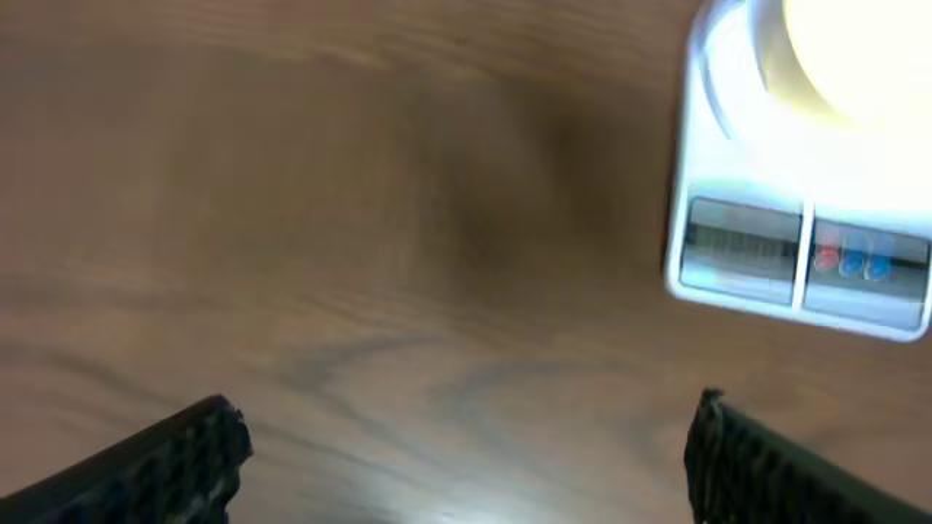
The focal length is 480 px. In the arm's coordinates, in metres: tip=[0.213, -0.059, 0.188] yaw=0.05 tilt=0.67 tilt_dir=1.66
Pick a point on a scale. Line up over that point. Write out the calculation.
Scale: pixel (801, 210)
Going straight down, the gripper lands at: (477, 388)
Error right in the picture ≈ 0.194 m
Error up in the picture ≈ 0.105 m
Picture right, in the arm's axes = (cos(yaw), sin(yaw)) = (cos(0.05), sin(0.05)) = (0.999, 0.050)
Picture up, in the arm's axes = (-sin(yaw), cos(yaw)) = (-0.050, 0.999)
Move = error right × picture right + error up × picture up = 0.194 × (0.999, 0.050) + 0.105 × (-0.050, 0.999) = (0.189, 0.115) m
Goal = tip + move = (0.213, -0.059) + (0.189, 0.115) = (0.402, 0.056) m
Distance to move = √(0.189² + 0.115²) = 0.221 m
Lined up to begin with (within 0.02 m)? 0.221 ≥ 0.02, so no
